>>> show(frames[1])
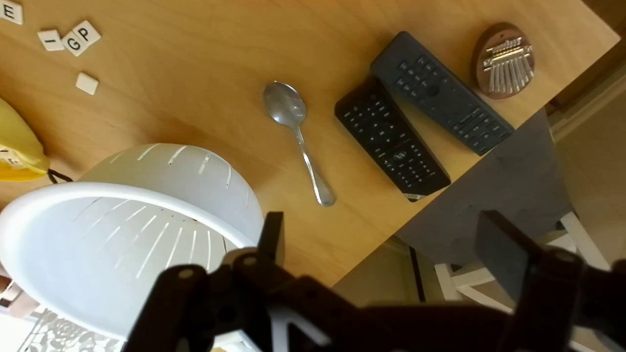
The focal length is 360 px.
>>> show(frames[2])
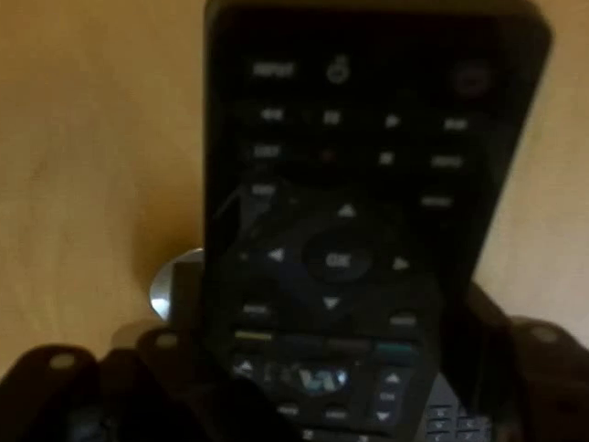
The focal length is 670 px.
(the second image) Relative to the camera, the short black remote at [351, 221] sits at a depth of 129 mm.
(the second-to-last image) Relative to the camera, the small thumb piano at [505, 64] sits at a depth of 340 mm.
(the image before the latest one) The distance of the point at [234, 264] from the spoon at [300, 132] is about 314 mm.
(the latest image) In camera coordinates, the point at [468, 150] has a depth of 121 mm.
